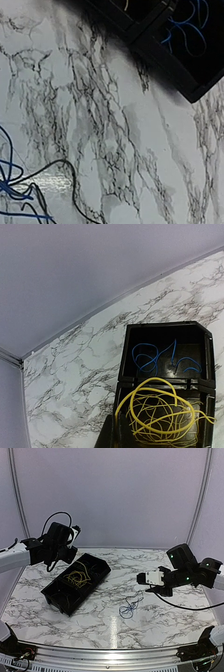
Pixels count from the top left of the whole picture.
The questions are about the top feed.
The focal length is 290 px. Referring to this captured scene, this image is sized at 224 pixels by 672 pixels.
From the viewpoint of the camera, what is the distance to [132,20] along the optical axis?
33.5cm

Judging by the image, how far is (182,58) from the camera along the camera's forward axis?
0.437 meters

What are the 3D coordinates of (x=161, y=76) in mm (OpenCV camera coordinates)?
(70, -49, 406)

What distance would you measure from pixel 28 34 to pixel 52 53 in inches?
1.37

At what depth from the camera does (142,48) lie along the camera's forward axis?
348mm

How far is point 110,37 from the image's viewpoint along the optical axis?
0.368m

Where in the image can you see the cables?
(3, 172)

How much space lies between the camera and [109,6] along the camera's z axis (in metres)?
0.324

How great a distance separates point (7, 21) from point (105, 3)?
0.112m

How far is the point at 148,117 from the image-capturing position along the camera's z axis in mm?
372

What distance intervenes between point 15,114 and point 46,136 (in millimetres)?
38

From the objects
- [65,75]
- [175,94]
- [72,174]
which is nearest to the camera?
[72,174]

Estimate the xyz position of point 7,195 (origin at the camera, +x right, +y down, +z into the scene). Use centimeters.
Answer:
(-9.6, 7.7, 25.0)

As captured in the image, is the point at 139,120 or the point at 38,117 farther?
the point at 139,120

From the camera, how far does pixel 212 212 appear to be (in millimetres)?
412

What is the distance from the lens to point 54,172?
283 millimetres

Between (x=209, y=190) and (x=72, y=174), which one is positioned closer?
(x=72, y=174)

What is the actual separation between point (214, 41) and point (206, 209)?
24.5cm
